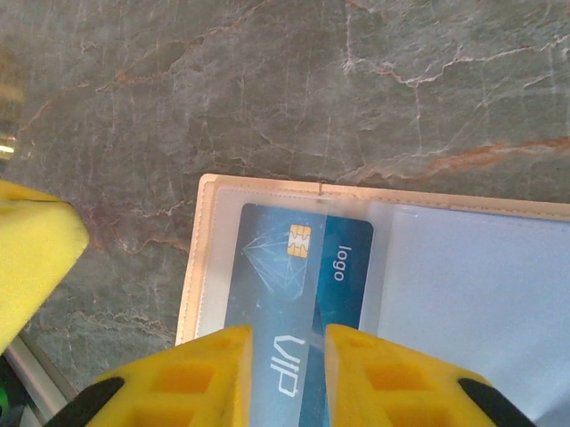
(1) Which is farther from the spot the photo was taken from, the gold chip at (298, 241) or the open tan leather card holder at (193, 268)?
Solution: open tan leather card holder
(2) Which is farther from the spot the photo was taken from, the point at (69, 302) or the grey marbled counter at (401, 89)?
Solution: point at (69, 302)
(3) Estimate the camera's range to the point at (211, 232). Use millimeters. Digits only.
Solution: 155
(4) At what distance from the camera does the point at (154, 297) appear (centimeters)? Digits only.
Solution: 17.4
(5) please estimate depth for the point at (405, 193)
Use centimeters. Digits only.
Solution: 11.2
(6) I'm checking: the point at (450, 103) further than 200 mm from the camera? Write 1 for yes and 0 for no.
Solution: 0
